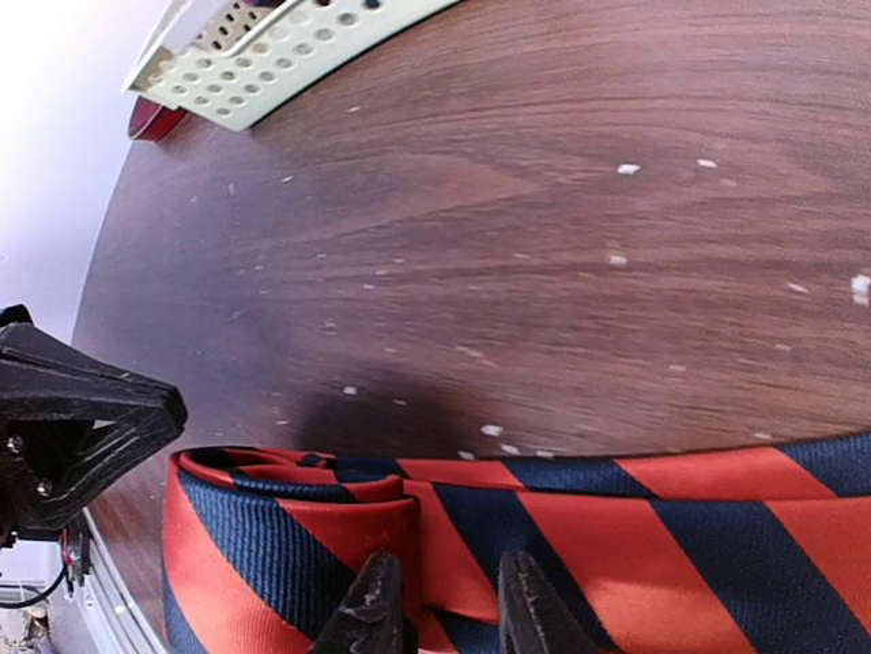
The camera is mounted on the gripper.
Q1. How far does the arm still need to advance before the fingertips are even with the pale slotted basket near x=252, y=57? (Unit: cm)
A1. 16.2 cm.

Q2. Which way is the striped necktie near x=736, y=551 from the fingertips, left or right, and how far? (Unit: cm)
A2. Right by 5.7 cm.

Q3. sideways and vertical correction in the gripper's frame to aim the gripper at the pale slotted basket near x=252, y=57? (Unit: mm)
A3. Left by 95 mm and up by 132 mm.

